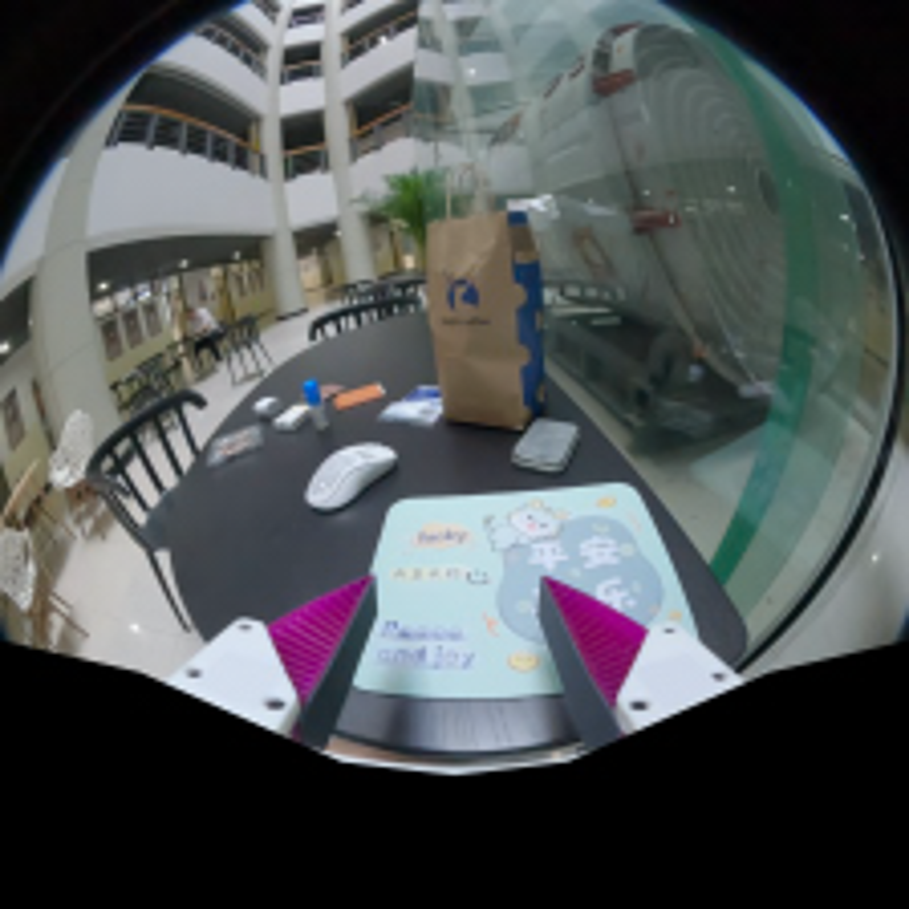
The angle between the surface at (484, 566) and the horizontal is 0°.
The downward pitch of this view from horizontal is 32°.
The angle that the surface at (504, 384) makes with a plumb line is 2°.
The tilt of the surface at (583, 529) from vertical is 90°.
